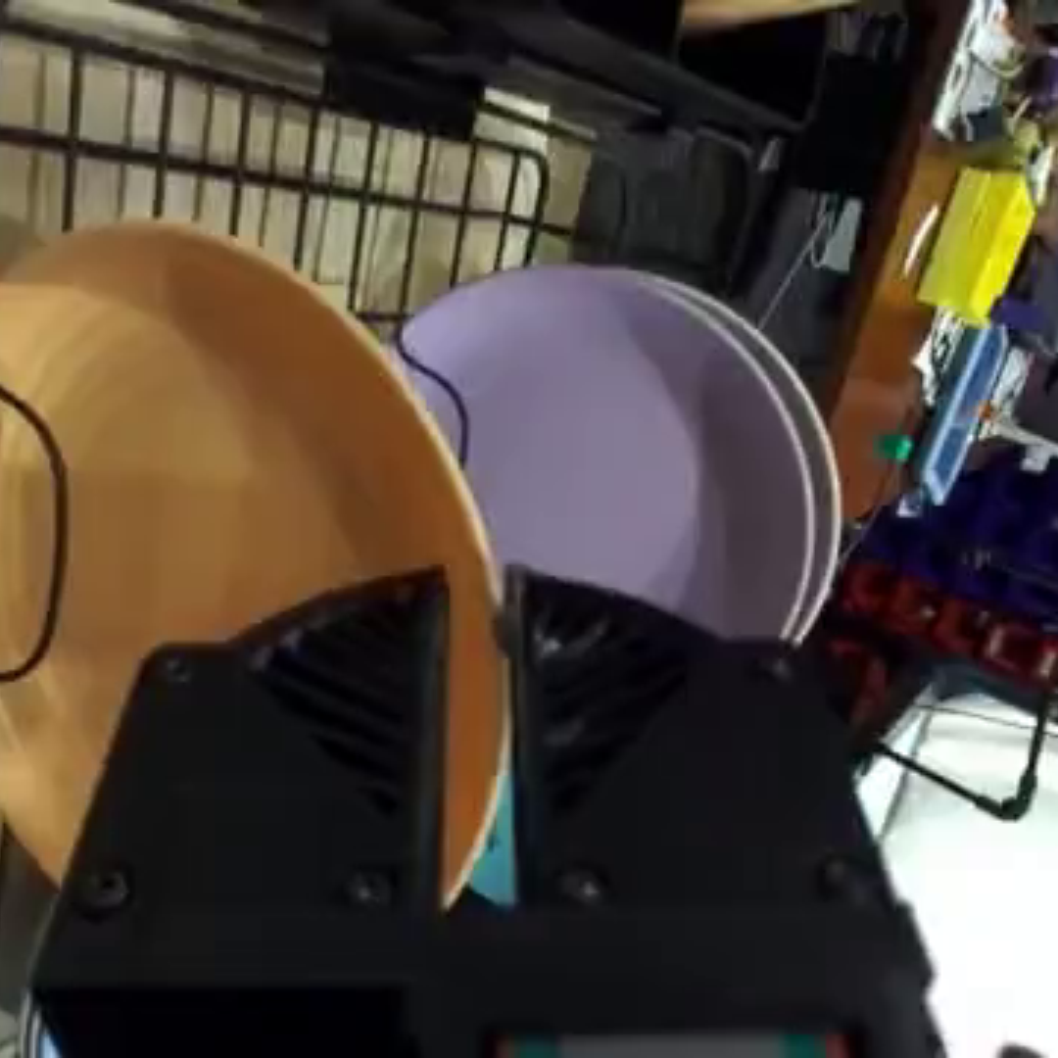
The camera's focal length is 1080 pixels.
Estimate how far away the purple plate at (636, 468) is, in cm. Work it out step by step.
Actual span: about 14.3 cm
Edge pixels: (423, 368), (813, 498)
Apparent span = sqrt((813 - 423)^2 + (498 - 368)^2) = 411 px
Depth = focal length * actual span / apparent span = 1080 * 14.3 / 411 = 37.6 cm
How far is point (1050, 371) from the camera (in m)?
2.680
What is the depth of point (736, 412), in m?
0.361
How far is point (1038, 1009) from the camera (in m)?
2.230
